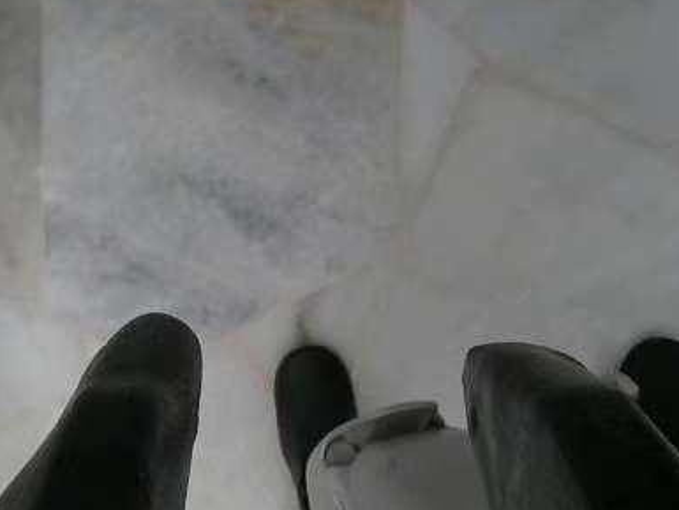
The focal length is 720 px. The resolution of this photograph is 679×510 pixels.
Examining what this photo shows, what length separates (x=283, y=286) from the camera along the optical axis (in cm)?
62.3

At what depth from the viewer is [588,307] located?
65.1 centimetres

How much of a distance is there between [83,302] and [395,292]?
271 millimetres

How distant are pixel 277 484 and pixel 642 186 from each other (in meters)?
0.415

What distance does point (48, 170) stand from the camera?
607 millimetres

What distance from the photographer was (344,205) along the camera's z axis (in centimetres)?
63.2

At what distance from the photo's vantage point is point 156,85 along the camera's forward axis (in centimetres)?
62.0

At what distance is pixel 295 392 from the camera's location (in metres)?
0.602

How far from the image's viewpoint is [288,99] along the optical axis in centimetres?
63.0

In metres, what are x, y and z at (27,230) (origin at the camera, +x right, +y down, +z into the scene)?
(-0.269, -0.021, 0.603)

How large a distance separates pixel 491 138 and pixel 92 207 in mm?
351

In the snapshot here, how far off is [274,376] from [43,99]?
1.018 ft

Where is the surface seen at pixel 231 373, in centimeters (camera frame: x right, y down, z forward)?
(-9.4, 10.3, 61.5)

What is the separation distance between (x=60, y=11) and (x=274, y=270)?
0.287 meters

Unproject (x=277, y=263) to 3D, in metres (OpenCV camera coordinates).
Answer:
(-0.054, 0.008, 0.624)

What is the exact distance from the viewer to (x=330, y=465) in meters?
0.352

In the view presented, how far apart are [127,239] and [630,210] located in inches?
17.38

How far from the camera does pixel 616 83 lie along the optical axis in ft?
2.172
